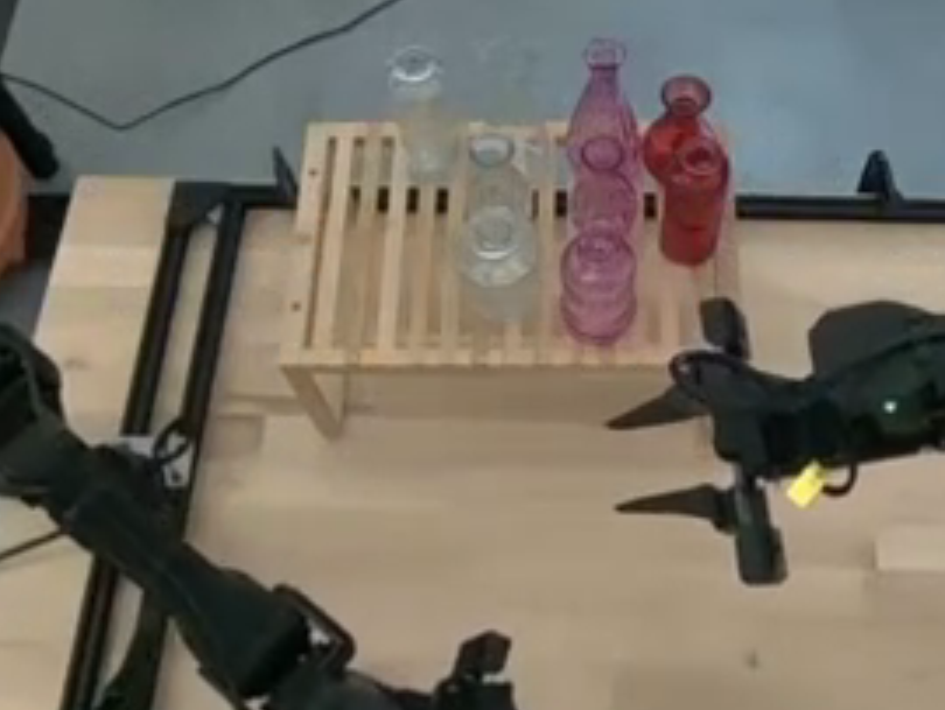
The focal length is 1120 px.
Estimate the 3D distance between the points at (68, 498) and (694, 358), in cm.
39.1
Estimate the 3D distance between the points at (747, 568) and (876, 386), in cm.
14.4
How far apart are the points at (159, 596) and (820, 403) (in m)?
0.429
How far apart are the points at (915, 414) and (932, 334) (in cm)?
5.8
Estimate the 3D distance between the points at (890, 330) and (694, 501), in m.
0.172
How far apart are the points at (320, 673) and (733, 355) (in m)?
0.339
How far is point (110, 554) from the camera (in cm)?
68.4
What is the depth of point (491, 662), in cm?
81.7
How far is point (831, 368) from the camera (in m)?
0.599
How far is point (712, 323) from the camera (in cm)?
70.3
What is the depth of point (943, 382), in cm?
62.9
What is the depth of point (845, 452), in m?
0.672
